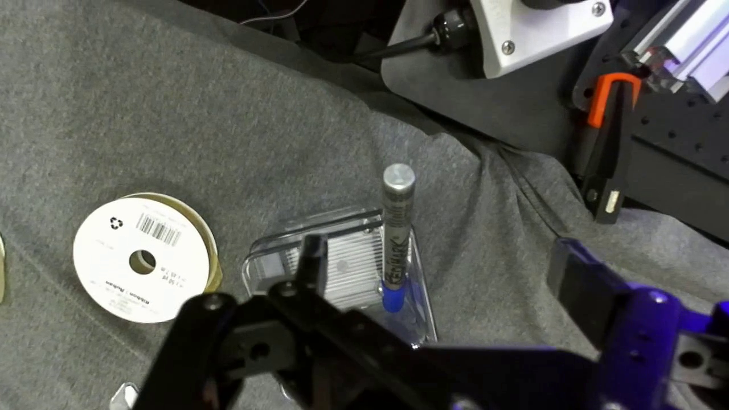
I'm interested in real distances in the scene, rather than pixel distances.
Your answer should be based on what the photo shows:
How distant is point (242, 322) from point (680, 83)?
327mm

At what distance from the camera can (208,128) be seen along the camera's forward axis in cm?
31.7

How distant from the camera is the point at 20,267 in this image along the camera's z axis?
1.100 ft

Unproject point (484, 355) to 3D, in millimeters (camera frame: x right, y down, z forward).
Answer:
(27, 33, 93)

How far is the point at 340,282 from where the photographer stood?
0.337m

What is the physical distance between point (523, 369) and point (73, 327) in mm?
388

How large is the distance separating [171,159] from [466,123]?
0.748 ft

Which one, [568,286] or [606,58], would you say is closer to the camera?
[568,286]

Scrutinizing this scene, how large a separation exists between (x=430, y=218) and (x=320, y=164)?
10.1 cm

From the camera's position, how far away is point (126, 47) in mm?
302

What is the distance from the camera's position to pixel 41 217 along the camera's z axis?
0.327m

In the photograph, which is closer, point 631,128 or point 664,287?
point 631,128

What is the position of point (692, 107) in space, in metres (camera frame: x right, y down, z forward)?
(0.245, -0.074, 0.313)

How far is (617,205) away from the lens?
11.91 inches

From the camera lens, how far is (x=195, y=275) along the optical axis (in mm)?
319

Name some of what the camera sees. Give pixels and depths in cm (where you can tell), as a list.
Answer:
- blue cap (393, 298): 29.3 cm
- small clear container (428, 307)

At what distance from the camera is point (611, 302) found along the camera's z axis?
12.4 cm

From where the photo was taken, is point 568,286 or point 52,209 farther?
point 52,209
